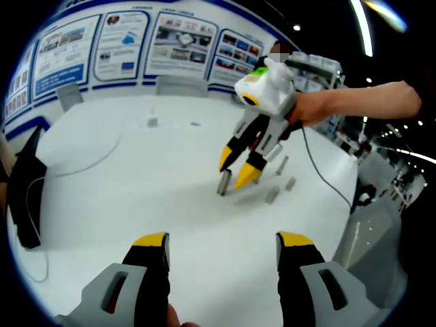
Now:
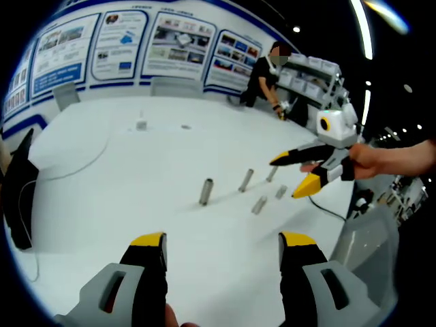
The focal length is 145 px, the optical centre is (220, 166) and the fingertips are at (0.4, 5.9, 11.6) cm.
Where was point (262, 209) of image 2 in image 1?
[274, 200]
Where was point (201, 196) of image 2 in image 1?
[218, 188]
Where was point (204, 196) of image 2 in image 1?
[221, 188]
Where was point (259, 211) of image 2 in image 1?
[272, 202]
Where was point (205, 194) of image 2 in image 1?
[222, 185]
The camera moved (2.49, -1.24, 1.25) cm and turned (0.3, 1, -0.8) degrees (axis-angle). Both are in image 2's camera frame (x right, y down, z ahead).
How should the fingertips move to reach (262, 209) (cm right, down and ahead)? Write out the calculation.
Match in image 1: (274, 200)
Lens distortion: small
Without the rotation = (274, 200) rotated by (-0.3, -1, 0.8) degrees = (271, 201)
Shift in x = 271 − 262 = 9 px, too small to triangulate
Estimated depth ≈ 28.9 cm
Right of the camera ≈ 9.0 cm
Down from the camera ≈ 9.0 cm
From the fingertips = (right, down, depth) − fingertips = (9.0, 9.0, 28.9) − (0.4, 5.9, 11.6) = (8.6, 3.1, 17.3) cm
Would closing now pinch that exact spot? no
